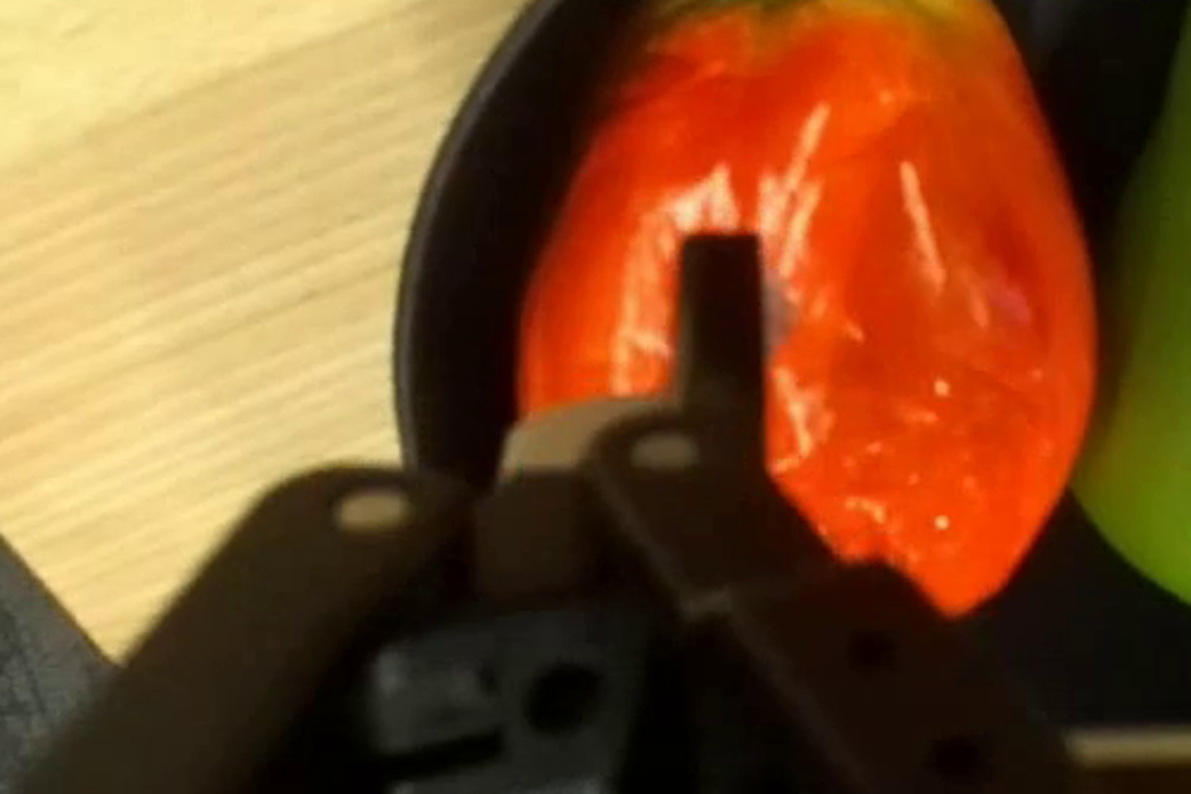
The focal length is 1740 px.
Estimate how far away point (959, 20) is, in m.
0.216
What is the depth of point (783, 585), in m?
0.097
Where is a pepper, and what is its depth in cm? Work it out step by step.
Location: (814, 112)
Opposite edges: (596, 126), (1095, 361)
Apparent size = √((1095 − 596)² + (361 − 126)²) = 552 px
Real size ≈ 6.7 cm
Depth = focal length × real size ÷ apparent size = 1740 × 6.7 ÷ 552 = 21.1 cm
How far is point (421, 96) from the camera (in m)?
0.255
